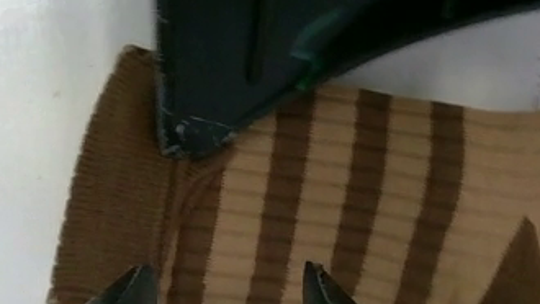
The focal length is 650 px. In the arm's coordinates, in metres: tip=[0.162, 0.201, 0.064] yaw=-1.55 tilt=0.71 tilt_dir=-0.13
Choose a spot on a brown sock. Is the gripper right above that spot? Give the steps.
Brown sock: pixel (517, 245)
Spot straight below the gripper: (212, 234)
Gap right in the image ≈ 0.099 m
Gap up in the image ≈ -0.006 m
Image right, in the arm's axes = (cos(yaw), sin(yaw)) = (cos(-1.55), sin(-1.55)) = (0.021, -1.000)
Image up, in the arm's axes = (-sin(yaw), cos(yaw)) = (1.000, 0.021)
Move = gap right × image right + gap up × image up = 0.099 × (0.021, -1.000) + (-0.006) × (1.000, 0.021) = (-0.004, -0.099) m
Goal = tip + move = (0.162, 0.201) + (-0.004, -0.099) = (0.158, 0.102) m
Distance to move = √((-0.004)² + (-0.099)²) = 0.099 m
Lined up (within 0.02 m)? 0.099 ≥ 0.02, so no
